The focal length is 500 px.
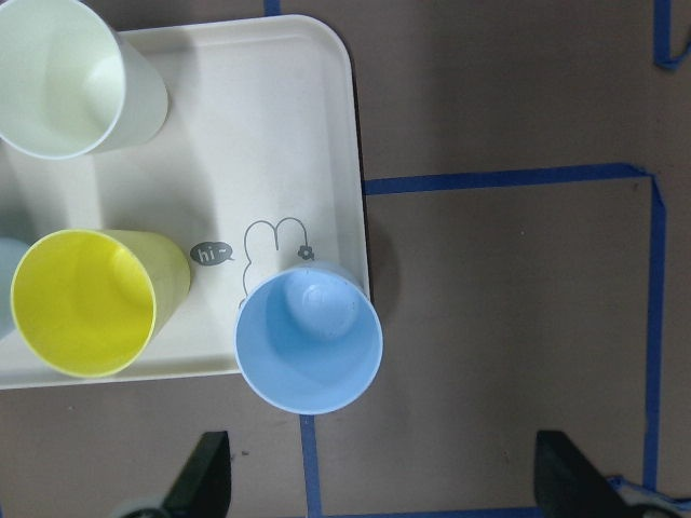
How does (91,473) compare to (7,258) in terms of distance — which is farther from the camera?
(91,473)

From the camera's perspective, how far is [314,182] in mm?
326

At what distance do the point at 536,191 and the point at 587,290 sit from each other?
7.6 centimetres

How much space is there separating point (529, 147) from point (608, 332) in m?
0.137

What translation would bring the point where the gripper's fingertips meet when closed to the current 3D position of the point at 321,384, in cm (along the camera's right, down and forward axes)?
(-2.8, 1.3, 12.3)

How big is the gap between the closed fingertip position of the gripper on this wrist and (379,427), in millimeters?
205

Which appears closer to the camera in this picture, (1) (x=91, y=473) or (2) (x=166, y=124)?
(2) (x=166, y=124)

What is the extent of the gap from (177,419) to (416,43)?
301mm

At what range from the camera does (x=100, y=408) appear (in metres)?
0.358

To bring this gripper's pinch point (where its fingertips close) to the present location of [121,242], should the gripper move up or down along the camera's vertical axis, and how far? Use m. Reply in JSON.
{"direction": "up", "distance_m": 0.067}

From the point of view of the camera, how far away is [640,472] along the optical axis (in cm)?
35.5

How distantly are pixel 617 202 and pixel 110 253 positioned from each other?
32.9 cm

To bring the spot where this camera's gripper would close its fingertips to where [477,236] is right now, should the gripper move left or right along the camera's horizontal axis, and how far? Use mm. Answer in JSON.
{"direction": "right", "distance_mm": 73}

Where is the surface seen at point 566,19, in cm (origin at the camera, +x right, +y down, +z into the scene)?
(13.4, -14.8, 30.6)

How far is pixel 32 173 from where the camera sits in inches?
12.89

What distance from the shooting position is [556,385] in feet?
1.135

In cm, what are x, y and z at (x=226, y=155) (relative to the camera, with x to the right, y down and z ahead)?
(-7.9, -6.8, 32.4)

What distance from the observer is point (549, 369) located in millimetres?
344

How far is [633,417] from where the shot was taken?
34.8 centimetres

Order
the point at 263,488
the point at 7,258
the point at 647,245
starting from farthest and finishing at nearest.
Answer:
the point at 263,488
the point at 647,245
the point at 7,258

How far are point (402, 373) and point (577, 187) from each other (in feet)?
0.556

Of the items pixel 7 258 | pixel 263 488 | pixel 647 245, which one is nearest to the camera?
pixel 7 258

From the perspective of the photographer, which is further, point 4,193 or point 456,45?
point 4,193

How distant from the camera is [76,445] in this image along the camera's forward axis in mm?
363

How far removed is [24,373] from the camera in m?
0.351

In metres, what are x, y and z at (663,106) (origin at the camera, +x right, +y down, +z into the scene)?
(0.198, -0.097, 0.313)

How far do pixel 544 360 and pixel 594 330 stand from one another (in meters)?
0.039
